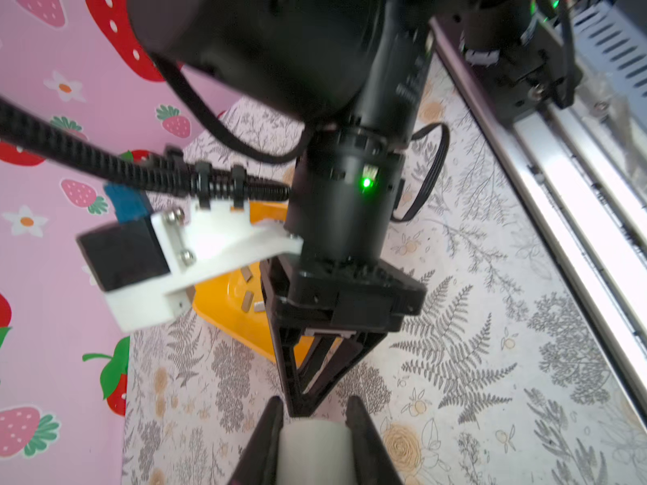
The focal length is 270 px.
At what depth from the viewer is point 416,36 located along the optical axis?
11.7 cm

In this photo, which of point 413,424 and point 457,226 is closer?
point 413,424

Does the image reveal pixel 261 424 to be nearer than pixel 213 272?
Yes

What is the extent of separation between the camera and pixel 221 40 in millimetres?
69

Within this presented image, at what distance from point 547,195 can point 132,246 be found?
13.14 inches

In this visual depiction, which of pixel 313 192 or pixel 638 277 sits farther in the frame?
pixel 638 277

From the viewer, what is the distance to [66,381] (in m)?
0.478

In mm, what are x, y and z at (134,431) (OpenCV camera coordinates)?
(-350, 326, 478)

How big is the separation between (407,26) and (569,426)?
288 mm

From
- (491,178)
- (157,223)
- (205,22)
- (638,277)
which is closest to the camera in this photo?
(205,22)

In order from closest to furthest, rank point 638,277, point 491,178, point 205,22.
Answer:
point 205,22 < point 638,277 < point 491,178

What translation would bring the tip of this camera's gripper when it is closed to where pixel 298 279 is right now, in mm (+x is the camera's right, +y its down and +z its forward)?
(-7, -41, 11)

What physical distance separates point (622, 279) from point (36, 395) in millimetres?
793

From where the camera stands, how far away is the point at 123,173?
0.096 metres

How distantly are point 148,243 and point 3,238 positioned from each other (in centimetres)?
63.4

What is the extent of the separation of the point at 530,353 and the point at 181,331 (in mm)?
504

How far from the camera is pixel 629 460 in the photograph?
194 millimetres

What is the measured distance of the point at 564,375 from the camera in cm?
22.3

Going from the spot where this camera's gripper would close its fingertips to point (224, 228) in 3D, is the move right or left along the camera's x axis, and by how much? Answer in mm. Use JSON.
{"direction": "left", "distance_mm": 46}

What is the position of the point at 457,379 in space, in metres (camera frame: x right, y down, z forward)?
(0.127, 0.123, 0.257)

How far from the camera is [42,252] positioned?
0.521 meters

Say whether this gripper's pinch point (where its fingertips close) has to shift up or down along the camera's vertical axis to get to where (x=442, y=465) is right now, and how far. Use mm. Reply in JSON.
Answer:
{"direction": "down", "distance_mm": 138}

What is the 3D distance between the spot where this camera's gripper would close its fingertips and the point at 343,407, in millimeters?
244

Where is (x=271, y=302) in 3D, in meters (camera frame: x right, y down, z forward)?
(-0.025, 0.027, 0.128)

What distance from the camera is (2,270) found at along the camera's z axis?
46.5 cm

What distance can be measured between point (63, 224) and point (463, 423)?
0.786m

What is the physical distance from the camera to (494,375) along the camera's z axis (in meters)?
0.244
